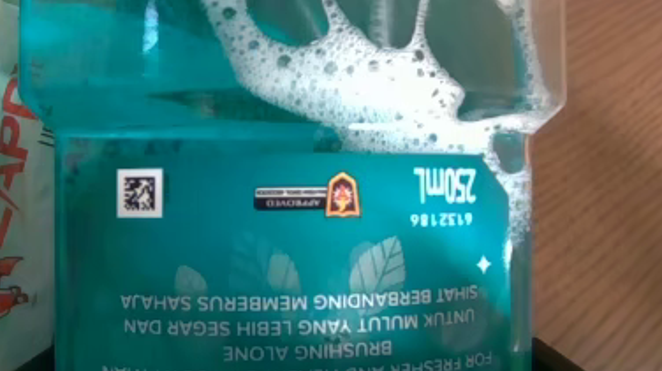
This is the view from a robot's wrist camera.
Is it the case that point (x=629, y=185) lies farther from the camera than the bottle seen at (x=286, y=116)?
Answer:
Yes
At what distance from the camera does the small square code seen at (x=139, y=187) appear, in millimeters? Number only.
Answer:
63
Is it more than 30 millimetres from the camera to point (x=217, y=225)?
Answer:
Yes
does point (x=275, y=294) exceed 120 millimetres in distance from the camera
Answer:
No
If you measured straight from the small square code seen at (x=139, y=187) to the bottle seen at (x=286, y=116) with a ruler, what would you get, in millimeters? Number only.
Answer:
18
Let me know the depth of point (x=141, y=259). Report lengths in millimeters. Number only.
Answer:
62
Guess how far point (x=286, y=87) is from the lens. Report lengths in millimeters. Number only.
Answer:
66
